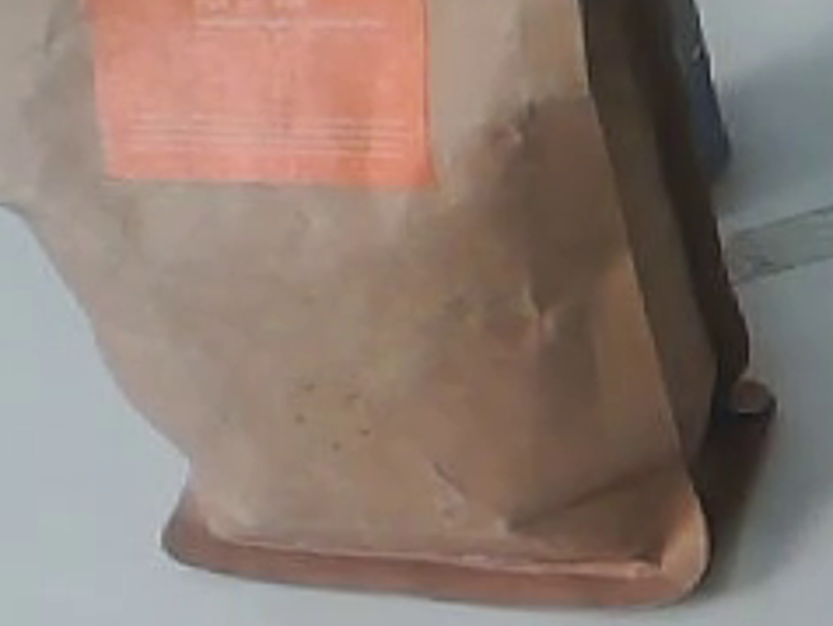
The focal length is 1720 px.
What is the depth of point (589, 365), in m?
0.296
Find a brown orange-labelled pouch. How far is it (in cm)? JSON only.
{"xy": [323, 92], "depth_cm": 27.6}
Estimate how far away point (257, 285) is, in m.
0.297
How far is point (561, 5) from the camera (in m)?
0.256
